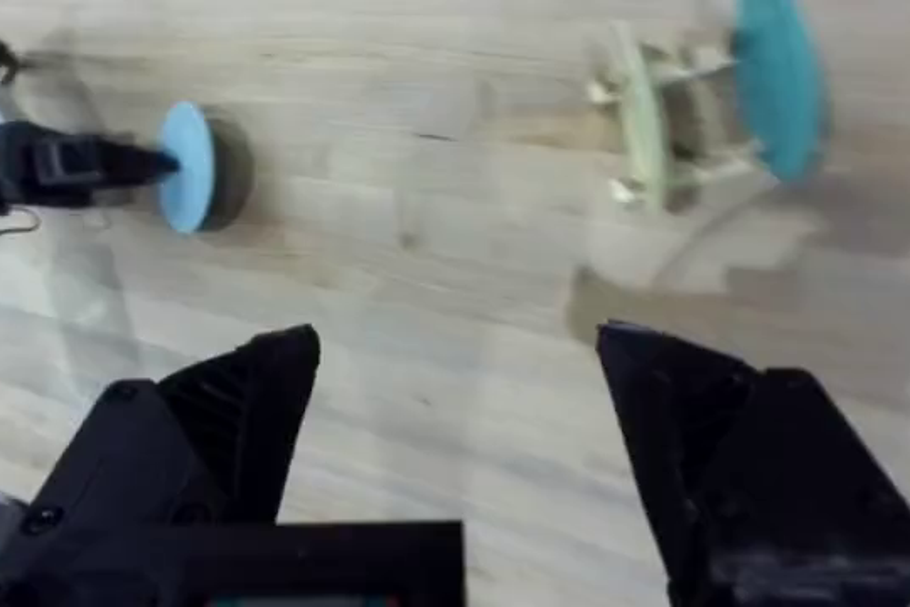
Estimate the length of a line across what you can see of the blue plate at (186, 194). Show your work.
Physical size ≈ 11.4 cm
Edges: (187, 103), (187, 233)
Size in pixels = 233 − 103 = 130 px
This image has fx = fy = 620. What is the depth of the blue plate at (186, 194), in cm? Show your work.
Depth = focal length × physical size ÷ size in pixels = 620 × 11.4 ÷ 130 = 54.4 cm
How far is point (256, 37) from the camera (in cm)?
53.9
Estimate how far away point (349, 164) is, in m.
0.514
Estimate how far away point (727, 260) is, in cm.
41.3
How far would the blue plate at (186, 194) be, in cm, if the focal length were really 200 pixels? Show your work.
Depth = focal length × physical size ÷ size in pixels = 200 × 11.4 ÷ 130 = 17.5 cm
